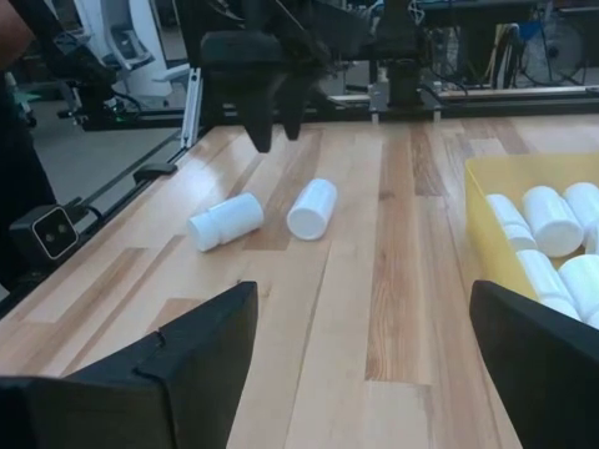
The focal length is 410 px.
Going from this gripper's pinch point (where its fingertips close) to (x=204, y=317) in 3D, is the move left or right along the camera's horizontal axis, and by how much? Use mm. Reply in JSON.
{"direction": "left", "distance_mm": 37}

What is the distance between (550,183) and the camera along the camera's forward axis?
38.0cm

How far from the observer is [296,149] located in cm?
63.8

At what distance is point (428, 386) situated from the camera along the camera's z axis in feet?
0.841

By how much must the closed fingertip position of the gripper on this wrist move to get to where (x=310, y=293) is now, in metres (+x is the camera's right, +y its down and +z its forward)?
(-0.008, 0.040, 0.239)

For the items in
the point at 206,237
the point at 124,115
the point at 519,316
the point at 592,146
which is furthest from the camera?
the point at 124,115

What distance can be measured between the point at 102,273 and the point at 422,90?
23.33 inches

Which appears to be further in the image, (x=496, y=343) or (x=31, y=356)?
(x=31, y=356)

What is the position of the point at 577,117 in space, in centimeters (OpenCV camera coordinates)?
(45.8, -17.6, 63.3)

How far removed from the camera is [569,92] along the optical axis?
68.9 cm

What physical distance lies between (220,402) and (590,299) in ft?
0.900

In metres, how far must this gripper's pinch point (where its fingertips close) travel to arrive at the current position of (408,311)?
0.224

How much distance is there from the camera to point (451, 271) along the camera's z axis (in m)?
0.349

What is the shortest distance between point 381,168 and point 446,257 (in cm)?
20.7

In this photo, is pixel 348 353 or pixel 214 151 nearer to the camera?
pixel 348 353

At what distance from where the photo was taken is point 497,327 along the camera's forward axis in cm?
8.8

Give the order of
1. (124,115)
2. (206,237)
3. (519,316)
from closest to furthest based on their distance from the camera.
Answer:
(519,316), (206,237), (124,115)

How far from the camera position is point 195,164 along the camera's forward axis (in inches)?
24.71

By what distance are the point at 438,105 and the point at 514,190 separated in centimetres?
35.1

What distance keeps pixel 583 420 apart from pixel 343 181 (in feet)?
1.548

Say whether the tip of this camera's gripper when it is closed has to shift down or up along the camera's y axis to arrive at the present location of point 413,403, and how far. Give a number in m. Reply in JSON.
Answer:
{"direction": "down", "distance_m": 0.093}

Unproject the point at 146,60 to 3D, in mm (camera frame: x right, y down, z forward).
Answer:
(-1320, -1426, 3604)

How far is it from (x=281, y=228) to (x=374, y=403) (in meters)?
0.229

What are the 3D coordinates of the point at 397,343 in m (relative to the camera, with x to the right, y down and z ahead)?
(0.072, 0.087, 0.289)

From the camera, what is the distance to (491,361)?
0.091 m

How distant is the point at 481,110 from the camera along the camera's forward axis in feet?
2.241

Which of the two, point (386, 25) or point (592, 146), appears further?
point (386, 25)
